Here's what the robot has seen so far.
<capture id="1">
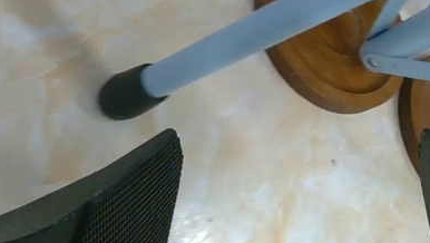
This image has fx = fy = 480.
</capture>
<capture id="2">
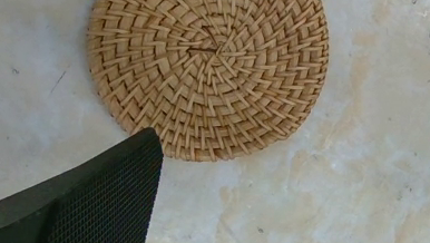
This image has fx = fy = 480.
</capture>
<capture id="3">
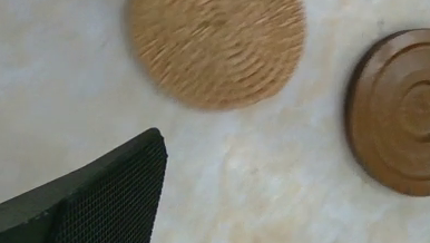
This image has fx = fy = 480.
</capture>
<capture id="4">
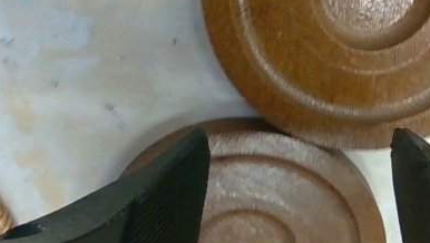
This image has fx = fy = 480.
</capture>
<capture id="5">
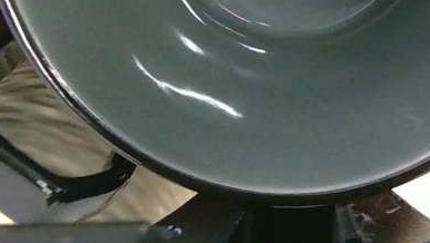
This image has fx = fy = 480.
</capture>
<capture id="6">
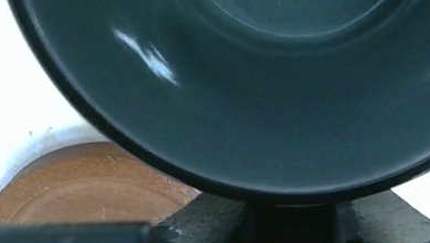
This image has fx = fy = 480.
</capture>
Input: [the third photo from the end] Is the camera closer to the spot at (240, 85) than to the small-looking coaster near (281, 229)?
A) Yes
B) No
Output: A
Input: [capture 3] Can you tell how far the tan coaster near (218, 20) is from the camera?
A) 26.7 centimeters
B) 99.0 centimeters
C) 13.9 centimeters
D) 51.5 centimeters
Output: A
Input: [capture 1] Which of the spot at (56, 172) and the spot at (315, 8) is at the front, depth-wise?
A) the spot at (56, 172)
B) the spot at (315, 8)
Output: B
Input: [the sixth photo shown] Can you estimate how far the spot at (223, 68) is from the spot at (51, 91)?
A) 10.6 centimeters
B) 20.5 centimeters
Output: A
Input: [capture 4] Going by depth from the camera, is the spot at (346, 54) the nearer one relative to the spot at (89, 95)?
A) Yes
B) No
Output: A
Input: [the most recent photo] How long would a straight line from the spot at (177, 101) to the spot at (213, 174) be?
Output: 1.8 centimeters
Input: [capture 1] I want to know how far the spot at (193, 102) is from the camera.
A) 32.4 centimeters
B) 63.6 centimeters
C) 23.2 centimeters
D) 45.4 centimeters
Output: C
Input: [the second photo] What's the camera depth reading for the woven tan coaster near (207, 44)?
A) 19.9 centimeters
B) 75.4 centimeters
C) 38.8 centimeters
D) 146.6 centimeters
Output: A
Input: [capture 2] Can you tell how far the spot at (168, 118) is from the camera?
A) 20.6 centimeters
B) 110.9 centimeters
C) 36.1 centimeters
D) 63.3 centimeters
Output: A
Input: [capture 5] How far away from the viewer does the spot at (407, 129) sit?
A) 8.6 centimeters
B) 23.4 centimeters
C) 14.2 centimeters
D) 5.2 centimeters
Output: A
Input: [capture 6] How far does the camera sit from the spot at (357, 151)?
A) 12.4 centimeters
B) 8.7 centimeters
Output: B
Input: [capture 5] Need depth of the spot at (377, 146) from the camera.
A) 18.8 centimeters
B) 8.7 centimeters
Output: B
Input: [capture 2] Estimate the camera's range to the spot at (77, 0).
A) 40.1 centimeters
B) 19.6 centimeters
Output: B
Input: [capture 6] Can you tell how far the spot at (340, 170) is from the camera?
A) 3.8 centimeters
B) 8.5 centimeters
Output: B
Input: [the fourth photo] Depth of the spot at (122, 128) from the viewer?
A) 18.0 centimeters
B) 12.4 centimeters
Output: A
